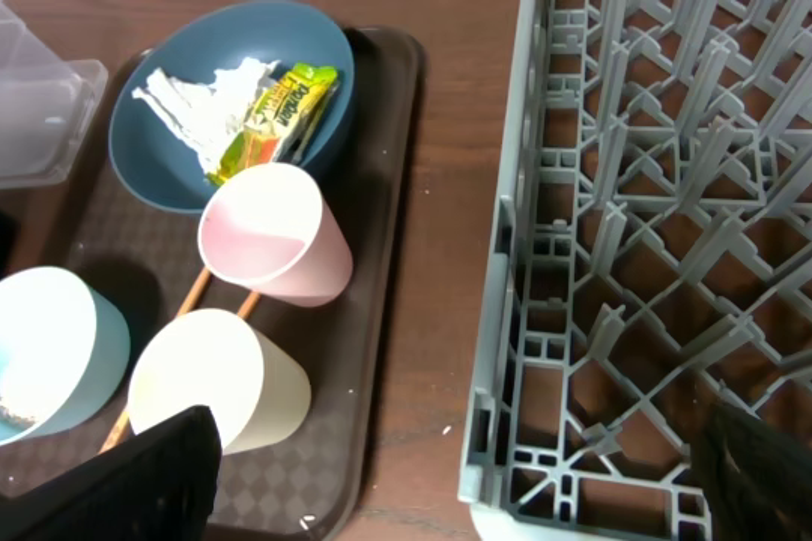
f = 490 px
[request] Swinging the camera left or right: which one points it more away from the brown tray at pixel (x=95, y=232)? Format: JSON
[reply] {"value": "right"}
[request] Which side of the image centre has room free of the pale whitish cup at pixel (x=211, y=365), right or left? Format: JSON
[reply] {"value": "right"}
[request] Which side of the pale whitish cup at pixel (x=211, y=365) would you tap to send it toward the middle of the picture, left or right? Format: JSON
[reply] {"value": "left"}
